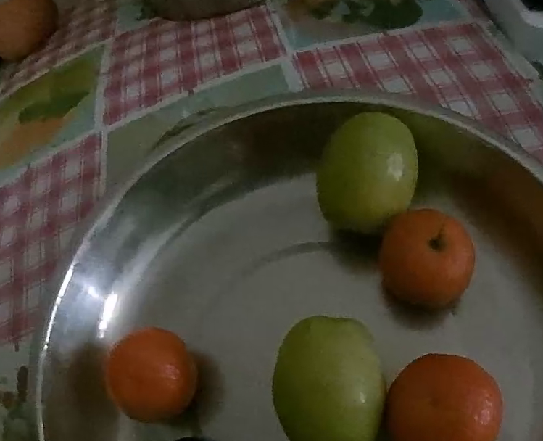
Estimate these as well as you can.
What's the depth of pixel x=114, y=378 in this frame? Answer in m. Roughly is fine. Approx. 0.16 metres.
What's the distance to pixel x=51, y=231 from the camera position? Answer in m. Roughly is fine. Approx. 0.24 metres.
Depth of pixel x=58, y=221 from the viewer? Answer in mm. Approx. 242 millimetres.
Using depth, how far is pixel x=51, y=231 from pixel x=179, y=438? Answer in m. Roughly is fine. Approx. 0.15 metres.
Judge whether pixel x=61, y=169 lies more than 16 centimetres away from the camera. Yes.
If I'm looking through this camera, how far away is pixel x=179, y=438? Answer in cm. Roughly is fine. Approx. 16 centimetres.
